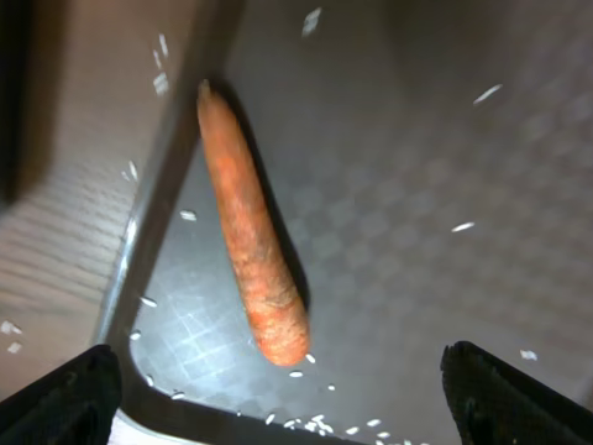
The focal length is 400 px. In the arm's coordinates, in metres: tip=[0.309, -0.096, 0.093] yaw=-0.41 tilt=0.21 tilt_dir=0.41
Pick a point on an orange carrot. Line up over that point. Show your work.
Orange carrot: at (266, 283)
Going straight down, the gripper lands at: (250, 246)
Offset right in the picture ≈ 0.006 m
Offset up in the picture ≈ -0.017 m
Picture right, in the arm's axes = (cos(yaw), sin(yaw)) = (cos(-0.41), sin(-0.41)) = (0.917, -0.399)
Picture up, in the arm's axes = (-sin(yaw), cos(yaw)) = (0.399, 0.917)
Move = offset right * picture right + offset up * picture up = 0.006 * (0.917, -0.399) + (-0.017) * (0.399, 0.917) = (-0.001, -0.018) m
Goal = tip + move = (0.309, -0.096) + (-0.001, -0.018) = (0.308, -0.114) m
Length of the move = sqrt((-0.001)^2 + (-0.018)^2) = 0.018 m
Lined up to begin with (within 0.02 m)? 0.018 < 0.02, so yes
